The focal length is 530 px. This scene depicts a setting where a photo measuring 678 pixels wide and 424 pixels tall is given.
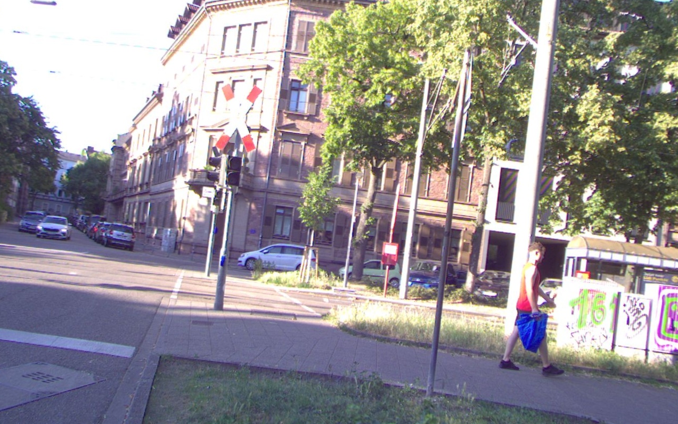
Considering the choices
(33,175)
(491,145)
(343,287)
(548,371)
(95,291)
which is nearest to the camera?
(548,371)

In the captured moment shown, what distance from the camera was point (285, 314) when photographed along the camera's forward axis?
10.3 metres

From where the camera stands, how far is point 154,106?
50.2 meters

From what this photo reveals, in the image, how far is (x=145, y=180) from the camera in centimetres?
5119

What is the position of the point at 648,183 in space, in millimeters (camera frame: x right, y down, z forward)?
(10871, -934, 19152)

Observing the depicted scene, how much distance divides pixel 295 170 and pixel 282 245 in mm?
5946

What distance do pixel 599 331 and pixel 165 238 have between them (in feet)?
108

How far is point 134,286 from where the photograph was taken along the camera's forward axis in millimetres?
11976

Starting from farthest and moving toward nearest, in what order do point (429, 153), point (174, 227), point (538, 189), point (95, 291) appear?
point (174, 227) → point (429, 153) → point (95, 291) → point (538, 189)

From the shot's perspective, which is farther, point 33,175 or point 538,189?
point 33,175

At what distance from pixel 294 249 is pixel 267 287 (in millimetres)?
12724

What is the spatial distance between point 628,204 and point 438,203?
14404 millimetres

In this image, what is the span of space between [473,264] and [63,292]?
14596 millimetres

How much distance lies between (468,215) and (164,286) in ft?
79.0

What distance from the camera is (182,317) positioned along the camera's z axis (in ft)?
28.7

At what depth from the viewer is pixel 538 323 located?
7.44 meters

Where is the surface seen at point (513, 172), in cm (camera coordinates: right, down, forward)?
(1101, -236, 3416)

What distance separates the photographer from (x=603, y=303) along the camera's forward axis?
907cm

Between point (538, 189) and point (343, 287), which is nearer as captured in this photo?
point (538, 189)

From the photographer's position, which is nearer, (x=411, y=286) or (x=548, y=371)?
(x=548, y=371)

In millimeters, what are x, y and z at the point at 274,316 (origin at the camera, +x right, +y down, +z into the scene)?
(-1238, 1911, 9880)

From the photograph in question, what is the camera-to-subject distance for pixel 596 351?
29.0 ft

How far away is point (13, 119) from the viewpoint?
44.2 meters
